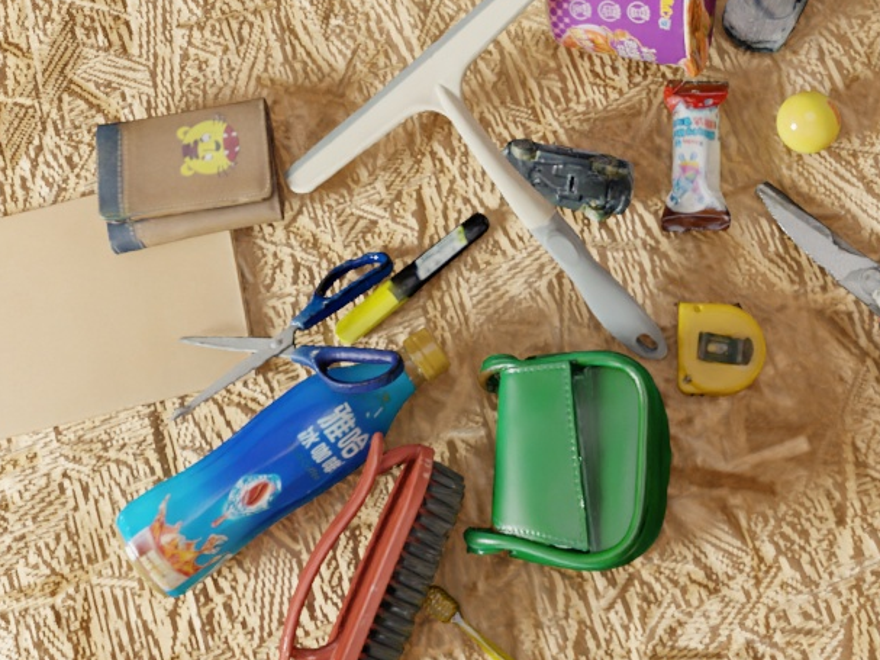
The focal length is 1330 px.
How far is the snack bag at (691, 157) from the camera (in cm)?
86.2
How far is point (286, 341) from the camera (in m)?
0.814
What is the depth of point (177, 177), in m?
0.859
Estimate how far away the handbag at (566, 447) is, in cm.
79.8
